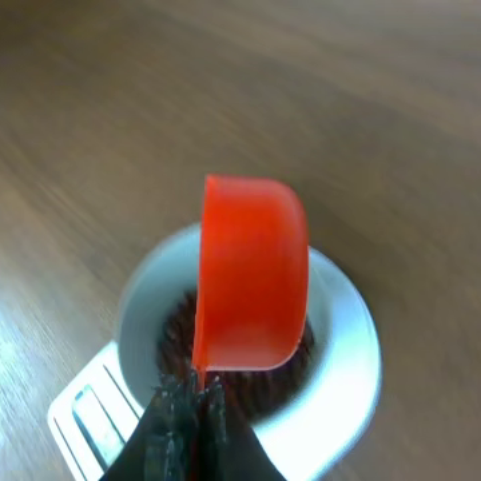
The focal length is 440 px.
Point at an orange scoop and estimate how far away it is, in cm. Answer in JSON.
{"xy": [253, 258], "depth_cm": 10.8}
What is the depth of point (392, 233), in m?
0.313
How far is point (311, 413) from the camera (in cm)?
23.7
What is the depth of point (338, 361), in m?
0.245
